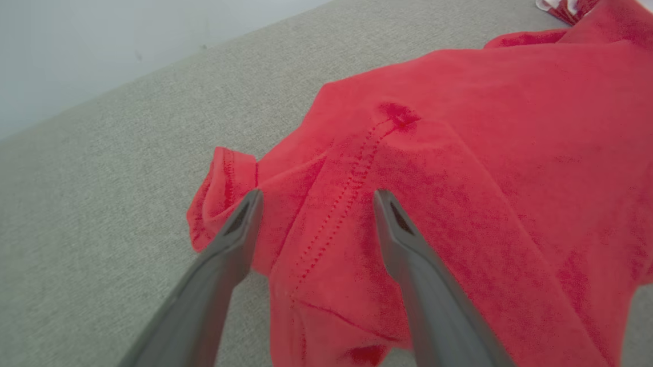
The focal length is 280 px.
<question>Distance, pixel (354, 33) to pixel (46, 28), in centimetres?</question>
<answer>Around 34.5 centimetres.</answer>
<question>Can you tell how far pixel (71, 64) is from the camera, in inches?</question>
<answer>Its depth is about 12.5 inches.</answer>
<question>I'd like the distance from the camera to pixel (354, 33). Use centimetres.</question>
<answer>Roughly 25.8 centimetres from the viewpoint.</answer>
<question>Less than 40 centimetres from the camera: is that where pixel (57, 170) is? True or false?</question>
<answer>true</answer>
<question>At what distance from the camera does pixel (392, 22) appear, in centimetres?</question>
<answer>26.7 centimetres or so.</answer>
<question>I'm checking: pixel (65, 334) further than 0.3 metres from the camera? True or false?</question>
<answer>false</answer>
